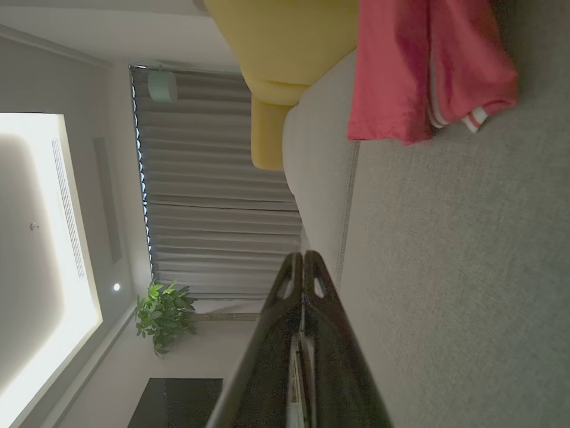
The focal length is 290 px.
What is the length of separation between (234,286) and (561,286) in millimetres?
4254

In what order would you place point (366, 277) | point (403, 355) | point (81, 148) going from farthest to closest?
point (81, 148) → point (366, 277) → point (403, 355)

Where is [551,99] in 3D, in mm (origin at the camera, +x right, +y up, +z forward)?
(112, 48, 117)

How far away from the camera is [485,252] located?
0.473ft

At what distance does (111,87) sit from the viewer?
3.359 metres

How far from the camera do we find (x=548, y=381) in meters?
0.106

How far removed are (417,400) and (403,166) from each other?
17.8 centimetres

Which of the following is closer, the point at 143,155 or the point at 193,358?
the point at 193,358

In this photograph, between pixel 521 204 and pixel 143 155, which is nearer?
pixel 521 204

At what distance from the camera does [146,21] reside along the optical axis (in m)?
1.721

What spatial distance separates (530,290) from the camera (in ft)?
0.388

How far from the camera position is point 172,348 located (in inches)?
127.73

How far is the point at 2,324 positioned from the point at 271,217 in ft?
8.862

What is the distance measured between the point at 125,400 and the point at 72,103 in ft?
9.060

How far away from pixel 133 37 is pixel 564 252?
257.6 centimetres

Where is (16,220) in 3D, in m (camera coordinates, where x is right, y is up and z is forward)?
(-1.956, -0.045, 2.171)

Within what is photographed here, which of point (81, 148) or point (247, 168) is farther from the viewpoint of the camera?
point (247, 168)

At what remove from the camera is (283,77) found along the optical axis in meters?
1.311

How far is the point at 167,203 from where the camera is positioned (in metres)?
3.802

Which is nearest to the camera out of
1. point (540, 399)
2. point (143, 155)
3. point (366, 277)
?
point (540, 399)

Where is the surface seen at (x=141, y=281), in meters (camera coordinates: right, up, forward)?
(-1.945, -0.919, 4.001)

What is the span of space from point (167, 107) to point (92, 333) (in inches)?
99.50

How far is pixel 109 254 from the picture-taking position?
3.440m
